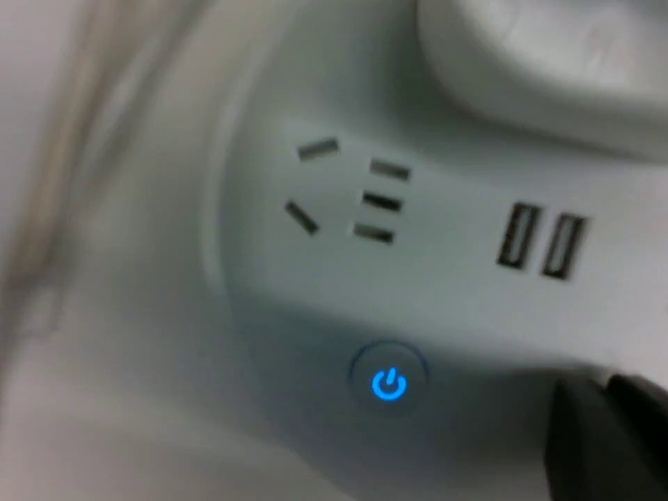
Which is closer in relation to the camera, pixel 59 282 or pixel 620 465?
pixel 620 465

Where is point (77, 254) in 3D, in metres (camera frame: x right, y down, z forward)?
(-0.064, 0.001, 0.162)

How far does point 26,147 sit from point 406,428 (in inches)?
4.38

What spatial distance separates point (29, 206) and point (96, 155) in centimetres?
2.1

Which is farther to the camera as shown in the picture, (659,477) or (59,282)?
(59,282)

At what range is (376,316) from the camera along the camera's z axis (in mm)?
147

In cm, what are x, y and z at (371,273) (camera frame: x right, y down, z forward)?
(0.9, 0.5, 14.6)

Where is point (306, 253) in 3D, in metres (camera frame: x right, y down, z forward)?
(-0.006, 0.001, 0.148)

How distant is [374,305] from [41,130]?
0.087 meters

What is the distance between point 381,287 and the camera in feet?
0.480

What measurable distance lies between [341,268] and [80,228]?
0.066 m

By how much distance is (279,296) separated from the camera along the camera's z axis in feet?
0.493

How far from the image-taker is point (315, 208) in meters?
0.147

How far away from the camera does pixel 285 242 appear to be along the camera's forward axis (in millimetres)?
149

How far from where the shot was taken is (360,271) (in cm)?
14.7

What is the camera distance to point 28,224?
156mm

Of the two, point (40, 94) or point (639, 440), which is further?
point (40, 94)

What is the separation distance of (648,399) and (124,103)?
0.125 metres

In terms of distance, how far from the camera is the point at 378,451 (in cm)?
15.5

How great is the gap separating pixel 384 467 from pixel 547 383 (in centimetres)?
4.5

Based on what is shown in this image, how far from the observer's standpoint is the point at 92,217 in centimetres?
15.9
